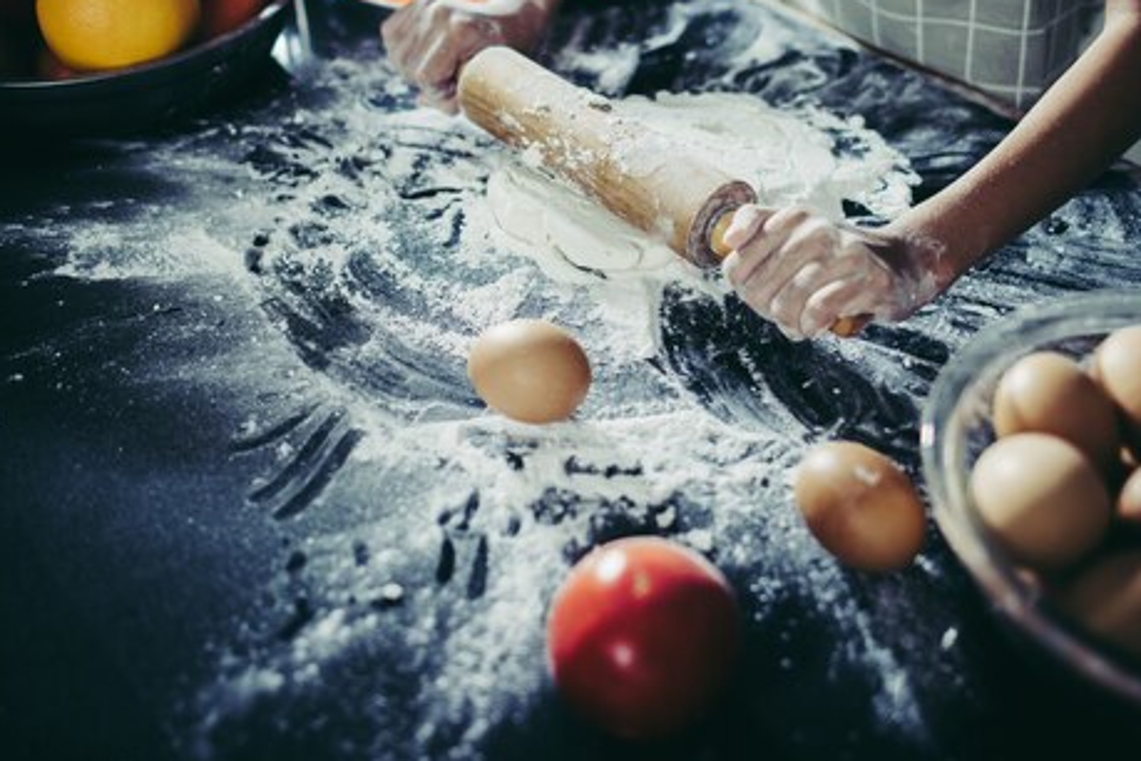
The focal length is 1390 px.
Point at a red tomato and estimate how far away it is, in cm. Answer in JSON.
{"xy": [642, 637], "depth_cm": 46.8}
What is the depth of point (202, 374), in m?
0.60
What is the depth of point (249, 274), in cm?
66.2
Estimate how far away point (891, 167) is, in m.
0.74
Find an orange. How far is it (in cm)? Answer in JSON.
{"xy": [115, 3], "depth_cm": 69.3}
